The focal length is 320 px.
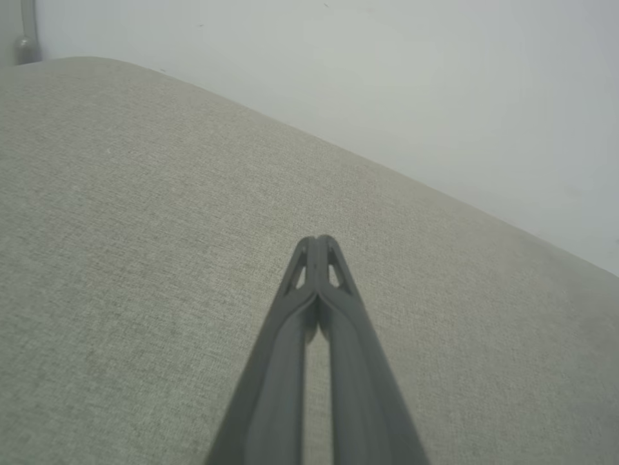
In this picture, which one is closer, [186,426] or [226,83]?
[186,426]

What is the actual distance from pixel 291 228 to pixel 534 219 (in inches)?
26.91

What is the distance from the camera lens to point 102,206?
234mm

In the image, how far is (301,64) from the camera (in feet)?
1.976

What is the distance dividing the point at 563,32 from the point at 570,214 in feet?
1.292

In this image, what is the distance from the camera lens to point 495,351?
25.9cm

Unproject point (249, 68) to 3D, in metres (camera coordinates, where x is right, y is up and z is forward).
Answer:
(-0.120, 0.327, 0.627)

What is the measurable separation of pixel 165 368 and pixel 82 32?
785mm

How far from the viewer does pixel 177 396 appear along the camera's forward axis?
6.70 inches

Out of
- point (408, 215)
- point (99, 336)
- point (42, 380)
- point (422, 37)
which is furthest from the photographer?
point (422, 37)

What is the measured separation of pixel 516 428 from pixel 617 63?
658 mm

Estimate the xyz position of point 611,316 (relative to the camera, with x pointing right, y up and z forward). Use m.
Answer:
(0.397, -0.112, 0.377)

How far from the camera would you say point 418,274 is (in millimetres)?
295

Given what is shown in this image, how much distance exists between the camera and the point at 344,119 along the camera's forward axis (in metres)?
0.648

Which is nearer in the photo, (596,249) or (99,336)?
(99,336)

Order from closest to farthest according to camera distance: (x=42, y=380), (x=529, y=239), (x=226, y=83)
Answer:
1. (x=42, y=380)
2. (x=529, y=239)
3. (x=226, y=83)

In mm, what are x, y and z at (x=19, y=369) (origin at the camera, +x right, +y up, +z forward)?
(-139, -66, 156)

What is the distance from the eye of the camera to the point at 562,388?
0.836 feet

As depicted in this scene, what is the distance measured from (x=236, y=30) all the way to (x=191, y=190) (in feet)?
1.540

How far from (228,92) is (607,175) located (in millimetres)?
823

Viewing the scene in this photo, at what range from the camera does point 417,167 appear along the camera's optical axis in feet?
2.219

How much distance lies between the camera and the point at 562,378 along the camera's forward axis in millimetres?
264

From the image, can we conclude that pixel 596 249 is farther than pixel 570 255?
Yes
